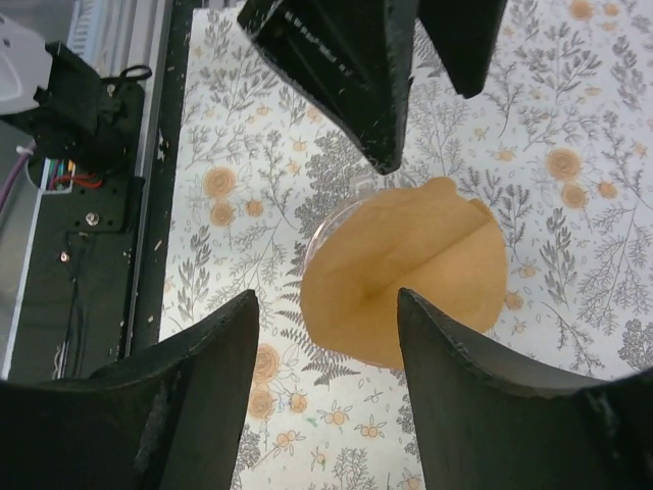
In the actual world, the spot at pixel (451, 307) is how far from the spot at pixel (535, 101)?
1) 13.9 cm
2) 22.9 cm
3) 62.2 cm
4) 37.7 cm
4
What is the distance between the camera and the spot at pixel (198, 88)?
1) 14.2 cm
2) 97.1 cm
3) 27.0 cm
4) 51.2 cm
4
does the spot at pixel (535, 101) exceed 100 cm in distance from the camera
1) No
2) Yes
1
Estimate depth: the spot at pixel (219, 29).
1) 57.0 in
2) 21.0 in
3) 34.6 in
2
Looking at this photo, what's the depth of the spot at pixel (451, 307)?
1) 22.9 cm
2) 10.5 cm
1
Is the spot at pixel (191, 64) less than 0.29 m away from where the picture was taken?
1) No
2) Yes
1
